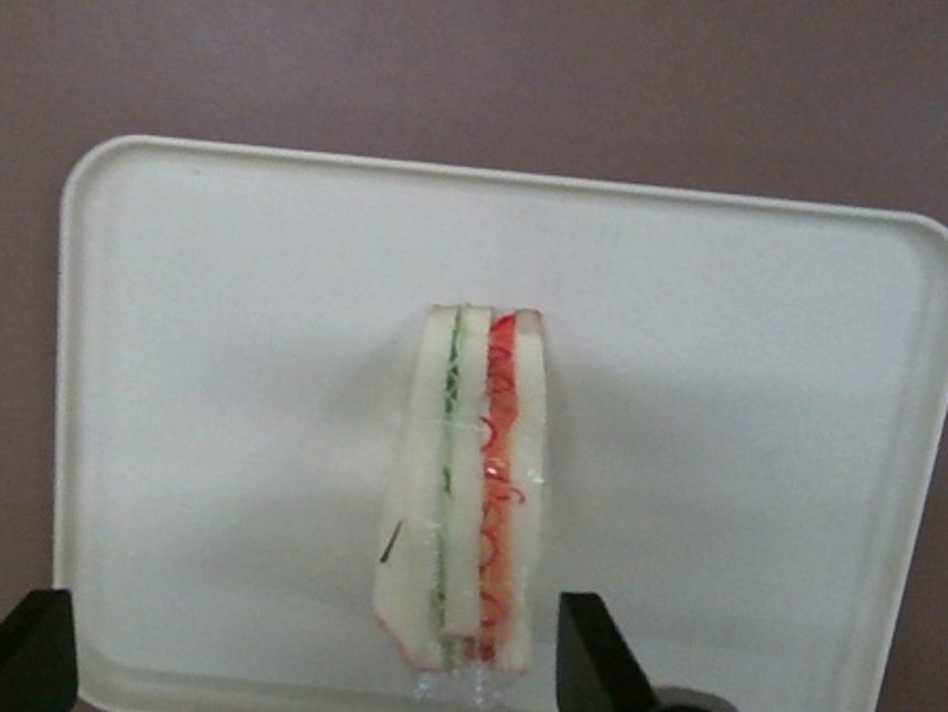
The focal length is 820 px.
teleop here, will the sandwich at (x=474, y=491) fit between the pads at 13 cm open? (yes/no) yes
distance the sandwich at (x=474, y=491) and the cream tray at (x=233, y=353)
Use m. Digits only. 0.119
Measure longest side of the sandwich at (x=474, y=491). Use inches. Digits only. 6.0
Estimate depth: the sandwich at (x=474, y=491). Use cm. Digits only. 33.3
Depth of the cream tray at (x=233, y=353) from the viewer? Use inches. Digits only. 14.1
